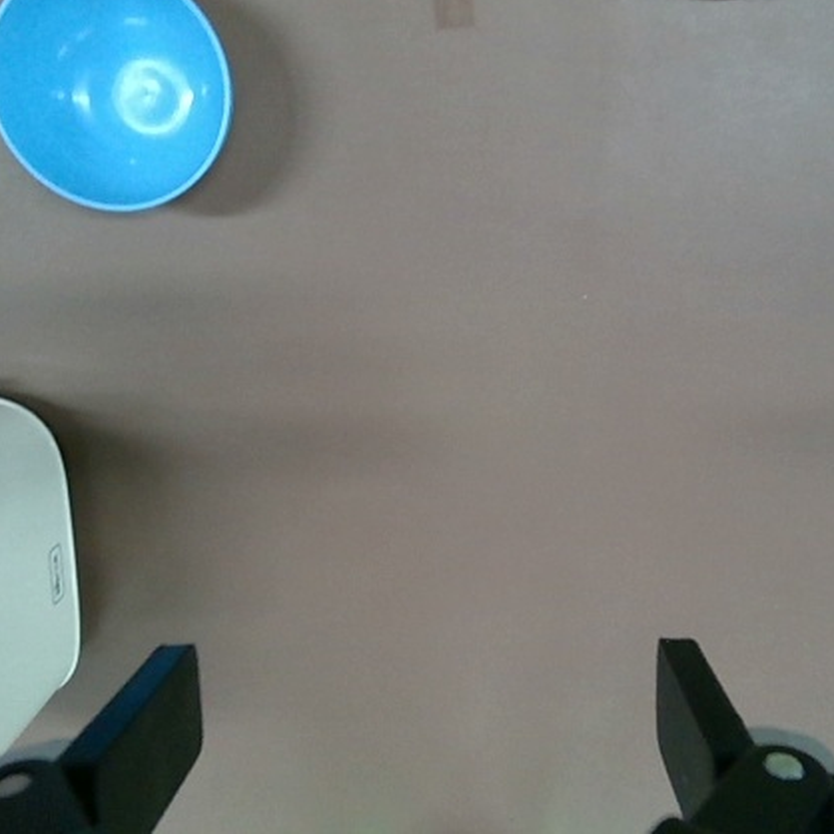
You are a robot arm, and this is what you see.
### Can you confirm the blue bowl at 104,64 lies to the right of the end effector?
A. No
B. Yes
A

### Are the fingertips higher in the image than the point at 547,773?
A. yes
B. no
A

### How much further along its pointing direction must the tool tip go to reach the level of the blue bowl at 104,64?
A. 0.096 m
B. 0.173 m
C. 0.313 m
C

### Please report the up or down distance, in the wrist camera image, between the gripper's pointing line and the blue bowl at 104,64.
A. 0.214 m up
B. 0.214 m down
A

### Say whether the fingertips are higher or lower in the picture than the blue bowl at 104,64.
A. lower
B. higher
A

